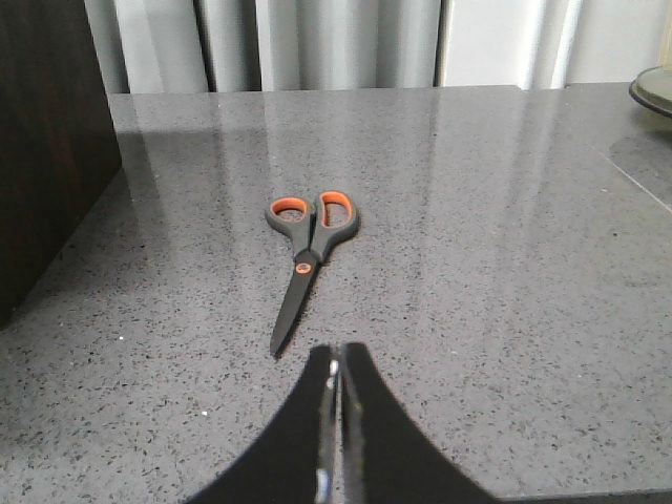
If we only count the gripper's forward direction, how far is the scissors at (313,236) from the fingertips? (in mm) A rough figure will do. 285
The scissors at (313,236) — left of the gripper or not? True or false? True.
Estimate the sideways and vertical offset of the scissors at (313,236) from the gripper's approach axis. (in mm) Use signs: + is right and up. [-18, -69]
